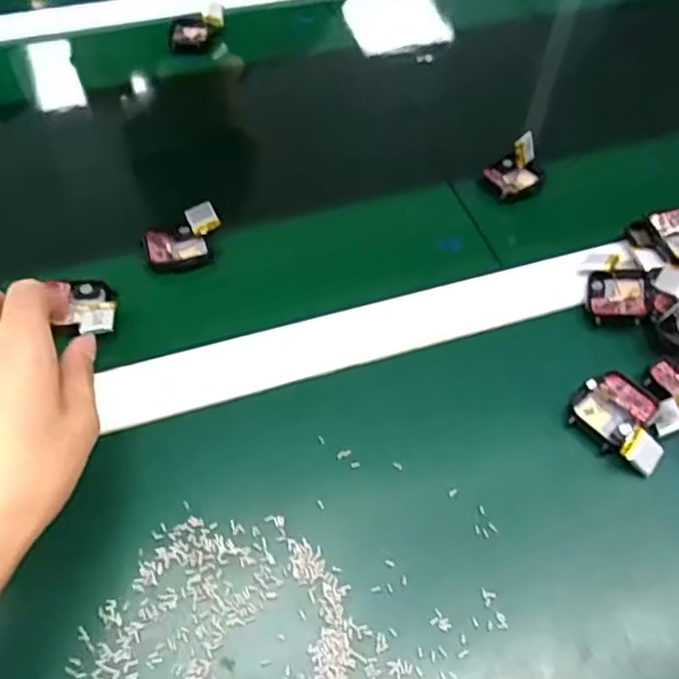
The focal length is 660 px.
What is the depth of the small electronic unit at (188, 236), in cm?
44.7
